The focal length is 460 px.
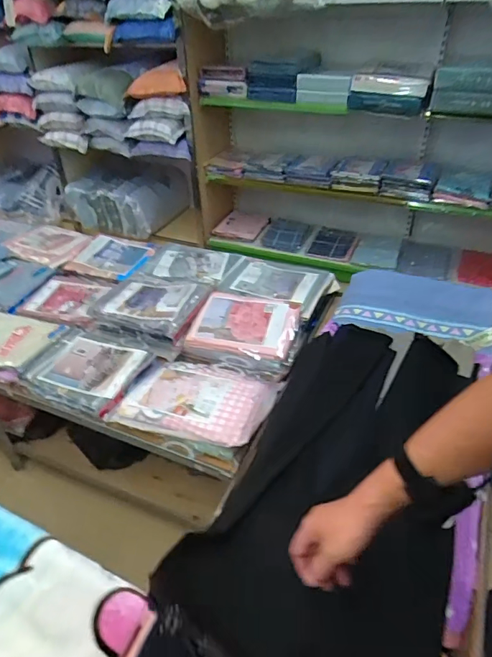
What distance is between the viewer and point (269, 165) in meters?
2.545

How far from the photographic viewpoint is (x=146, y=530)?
164.7 centimetres

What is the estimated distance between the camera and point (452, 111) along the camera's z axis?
218.5cm

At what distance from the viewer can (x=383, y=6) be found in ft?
7.256

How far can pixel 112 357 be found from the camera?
1426 mm

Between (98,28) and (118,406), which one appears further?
(98,28)

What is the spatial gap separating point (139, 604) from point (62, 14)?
2.413m

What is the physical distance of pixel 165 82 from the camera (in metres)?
2.265

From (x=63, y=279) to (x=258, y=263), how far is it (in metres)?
0.762

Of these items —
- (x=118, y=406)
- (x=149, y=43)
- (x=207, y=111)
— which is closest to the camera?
(x=118, y=406)

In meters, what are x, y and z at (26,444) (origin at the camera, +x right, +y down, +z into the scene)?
(-0.780, 0.413, 1.625)

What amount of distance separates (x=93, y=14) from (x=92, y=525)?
2152mm

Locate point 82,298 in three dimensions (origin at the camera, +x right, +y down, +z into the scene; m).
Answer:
(-0.614, -0.112, 1.717)

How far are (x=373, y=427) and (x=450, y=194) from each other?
1775 millimetres

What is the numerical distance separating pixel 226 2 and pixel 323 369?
1974 mm

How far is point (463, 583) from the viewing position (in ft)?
2.630

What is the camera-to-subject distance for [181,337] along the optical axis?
1429mm

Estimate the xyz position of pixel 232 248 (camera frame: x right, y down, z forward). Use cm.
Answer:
(-8.4, -49.0, 279.0)

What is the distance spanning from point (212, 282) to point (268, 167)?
3.818 feet

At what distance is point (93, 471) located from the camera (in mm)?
1581

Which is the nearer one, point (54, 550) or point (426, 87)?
point (54, 550)

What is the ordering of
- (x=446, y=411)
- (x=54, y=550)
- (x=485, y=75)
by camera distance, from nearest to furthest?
(x=446, y=411) < (x=54, y=550) < (x=485, y=75)

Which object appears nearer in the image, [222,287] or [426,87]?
[222,287]
